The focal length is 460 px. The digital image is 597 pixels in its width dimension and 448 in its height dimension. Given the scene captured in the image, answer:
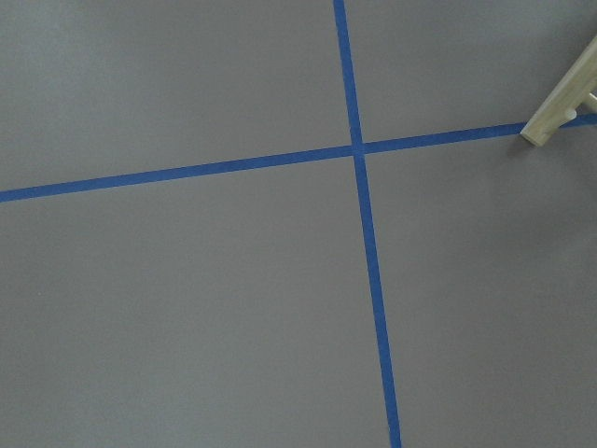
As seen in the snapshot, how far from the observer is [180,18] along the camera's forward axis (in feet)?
1.349

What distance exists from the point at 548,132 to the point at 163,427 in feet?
1.335

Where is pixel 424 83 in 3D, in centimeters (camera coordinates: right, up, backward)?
(7.6, 12.4, -40.4)

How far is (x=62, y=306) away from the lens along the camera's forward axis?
0.398 meters

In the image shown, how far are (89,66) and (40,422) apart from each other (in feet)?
1.041

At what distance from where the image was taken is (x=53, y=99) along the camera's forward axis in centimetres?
40.9

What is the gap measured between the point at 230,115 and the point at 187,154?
0.052 meters

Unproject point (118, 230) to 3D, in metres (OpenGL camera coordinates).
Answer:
(-0.194, -0.006, -0.401)

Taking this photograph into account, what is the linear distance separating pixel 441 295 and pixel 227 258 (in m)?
0.189

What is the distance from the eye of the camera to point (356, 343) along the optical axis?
0.392 meters

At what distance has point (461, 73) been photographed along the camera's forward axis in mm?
404

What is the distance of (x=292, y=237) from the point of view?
1.307ft

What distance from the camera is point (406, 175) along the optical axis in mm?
400

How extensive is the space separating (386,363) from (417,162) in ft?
0.576

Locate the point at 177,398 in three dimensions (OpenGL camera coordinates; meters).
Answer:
(-0.139, -0.150, -0.392)

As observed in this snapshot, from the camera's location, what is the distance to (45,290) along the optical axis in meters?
0.400

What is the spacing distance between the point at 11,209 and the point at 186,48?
21.2 cm

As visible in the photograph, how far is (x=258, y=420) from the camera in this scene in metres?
0.390
